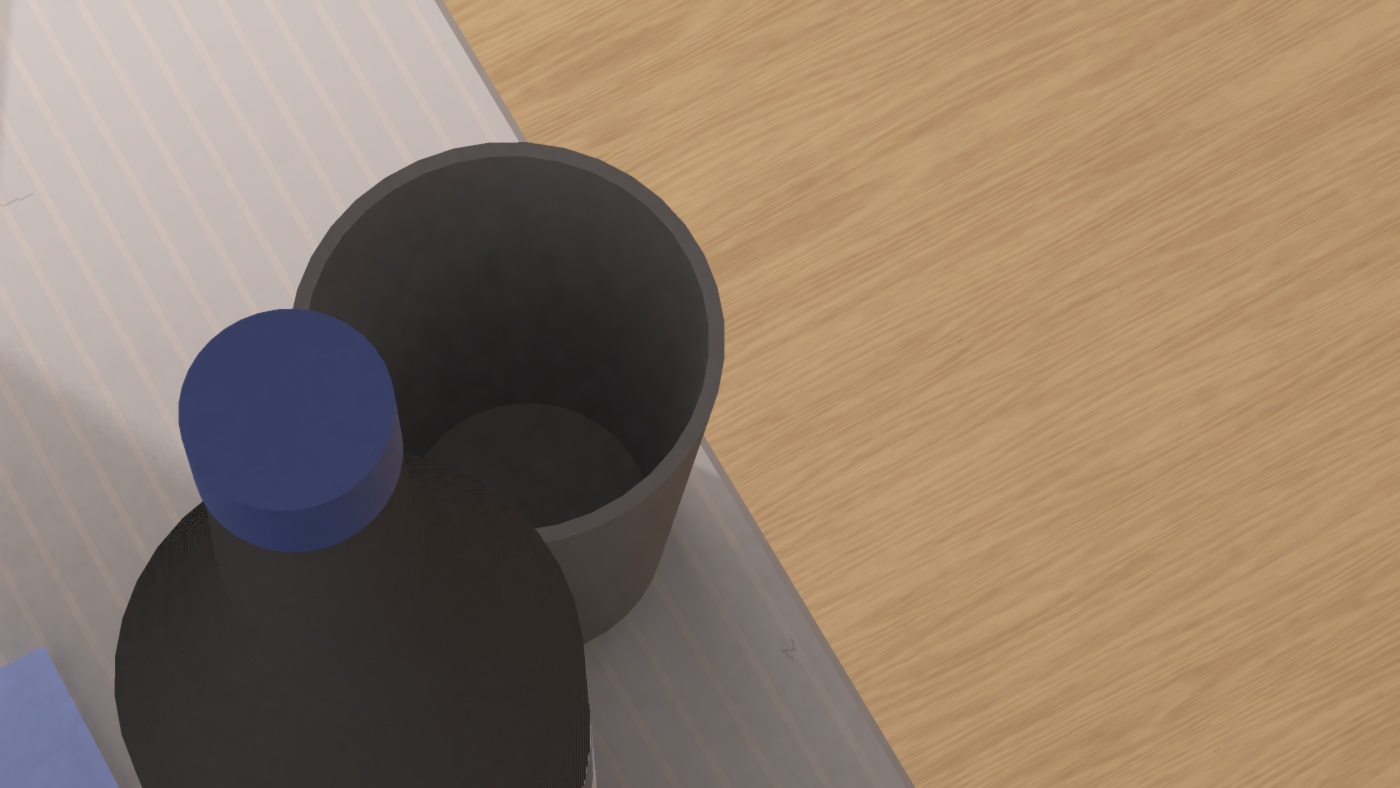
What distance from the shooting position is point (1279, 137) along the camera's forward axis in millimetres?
1994

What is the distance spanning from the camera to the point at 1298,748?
74.52 inches

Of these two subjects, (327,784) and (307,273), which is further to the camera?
(307,273)

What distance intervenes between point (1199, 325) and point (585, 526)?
1151 millimetres

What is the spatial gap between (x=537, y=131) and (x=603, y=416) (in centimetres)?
106.1

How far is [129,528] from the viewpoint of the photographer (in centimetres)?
94.4

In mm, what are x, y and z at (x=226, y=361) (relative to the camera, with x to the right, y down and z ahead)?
(-66, -4, 633)

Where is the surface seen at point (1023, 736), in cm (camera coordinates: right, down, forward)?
(13.4, 14.2, 189.5)

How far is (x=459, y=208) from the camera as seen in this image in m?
0.88

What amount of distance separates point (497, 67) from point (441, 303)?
111.1 cm

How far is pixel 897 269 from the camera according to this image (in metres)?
1.97

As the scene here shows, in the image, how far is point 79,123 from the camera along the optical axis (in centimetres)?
97.8

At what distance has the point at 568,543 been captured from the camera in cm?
84.1

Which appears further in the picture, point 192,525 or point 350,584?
point 192,525

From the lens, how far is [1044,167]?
78.33 inches

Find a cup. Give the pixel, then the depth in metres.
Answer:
(539, 344), 0.927 metres

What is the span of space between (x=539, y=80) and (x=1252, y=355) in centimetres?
33.4

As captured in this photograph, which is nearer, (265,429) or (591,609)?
(265,429)
